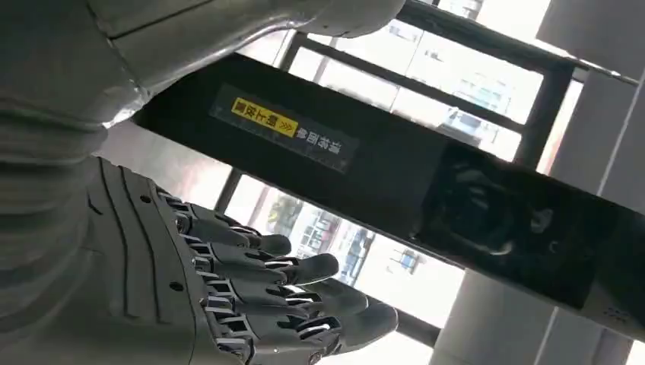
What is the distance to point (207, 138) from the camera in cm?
44.0

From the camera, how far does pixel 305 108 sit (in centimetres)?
43.4

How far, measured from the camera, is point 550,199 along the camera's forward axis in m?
0.40

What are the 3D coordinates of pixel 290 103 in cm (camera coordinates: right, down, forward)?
(-4.4, -10.8, 43.5)

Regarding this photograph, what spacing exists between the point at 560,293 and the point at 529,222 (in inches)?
3.60

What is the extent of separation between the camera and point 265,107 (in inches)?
17.21

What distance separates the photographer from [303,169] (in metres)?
0.43

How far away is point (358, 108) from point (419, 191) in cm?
13.3

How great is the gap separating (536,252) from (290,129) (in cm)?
34.4

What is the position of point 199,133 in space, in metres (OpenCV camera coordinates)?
(-0.166, -0.069, 0.441)

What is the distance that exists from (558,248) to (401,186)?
0.20 meters

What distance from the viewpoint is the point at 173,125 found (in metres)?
0.44

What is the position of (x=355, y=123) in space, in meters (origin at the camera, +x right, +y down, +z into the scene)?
(0.042, -0.080, 0.429)

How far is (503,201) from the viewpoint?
0.41 metres

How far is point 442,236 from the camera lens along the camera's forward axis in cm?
41.2

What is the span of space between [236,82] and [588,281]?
1.661 ft

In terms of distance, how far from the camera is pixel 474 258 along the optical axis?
1.332 feet

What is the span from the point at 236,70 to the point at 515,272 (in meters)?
0.44
